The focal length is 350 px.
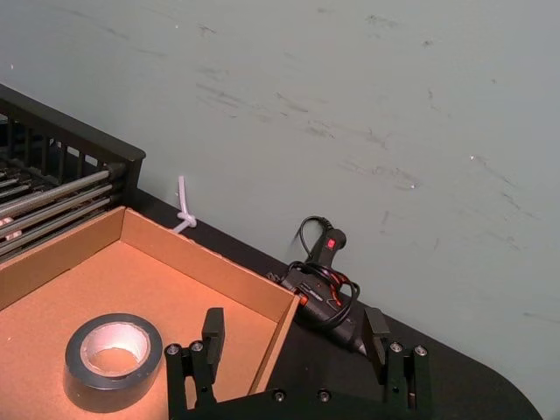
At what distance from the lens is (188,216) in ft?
1.405

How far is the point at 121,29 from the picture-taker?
40.6cm

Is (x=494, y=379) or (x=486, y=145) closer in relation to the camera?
(x=486, y=145)

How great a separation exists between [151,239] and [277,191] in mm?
153

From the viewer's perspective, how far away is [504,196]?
34.9 cm

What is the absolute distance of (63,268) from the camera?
296 mm

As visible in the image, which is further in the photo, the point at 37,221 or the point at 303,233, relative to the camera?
the point at 303,233

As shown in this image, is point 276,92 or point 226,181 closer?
point 276,92

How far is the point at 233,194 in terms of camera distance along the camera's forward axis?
43.4 centimetres

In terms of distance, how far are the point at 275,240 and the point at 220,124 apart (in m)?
0.156

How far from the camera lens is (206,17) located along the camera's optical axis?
37.1 cm

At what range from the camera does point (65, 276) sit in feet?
0.970

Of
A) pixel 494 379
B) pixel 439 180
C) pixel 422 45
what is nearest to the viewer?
pixel 422 45

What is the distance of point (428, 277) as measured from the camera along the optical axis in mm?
403

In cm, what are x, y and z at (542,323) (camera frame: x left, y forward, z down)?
(-29.4, 38.6, 12.2)

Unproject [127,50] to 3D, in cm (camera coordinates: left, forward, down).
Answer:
(18.7, 41.3, -20.0)

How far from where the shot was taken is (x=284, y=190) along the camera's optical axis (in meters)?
0.413

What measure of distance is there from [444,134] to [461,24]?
0.324 ft

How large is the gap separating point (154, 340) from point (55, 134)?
246mm

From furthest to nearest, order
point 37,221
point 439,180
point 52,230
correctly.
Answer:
point 439,180, point 52,230, point 37,221

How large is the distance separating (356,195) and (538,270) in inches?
8.25

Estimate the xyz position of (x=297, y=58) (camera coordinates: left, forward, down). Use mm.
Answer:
(-15, 358, -164)

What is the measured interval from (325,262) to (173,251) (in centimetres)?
15.6
